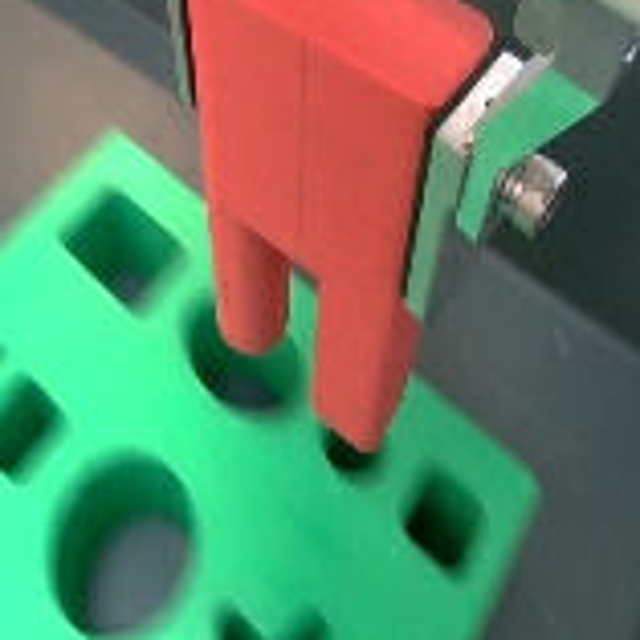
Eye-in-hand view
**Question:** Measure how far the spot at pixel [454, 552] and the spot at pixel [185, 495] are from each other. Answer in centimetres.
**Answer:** 11.4

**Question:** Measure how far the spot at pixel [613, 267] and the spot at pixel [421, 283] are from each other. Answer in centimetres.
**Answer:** 23.4

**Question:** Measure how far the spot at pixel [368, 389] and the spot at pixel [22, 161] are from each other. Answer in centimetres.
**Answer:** 29.7

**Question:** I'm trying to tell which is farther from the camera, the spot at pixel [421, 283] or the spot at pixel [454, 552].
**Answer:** spot at pixel [454, 552]

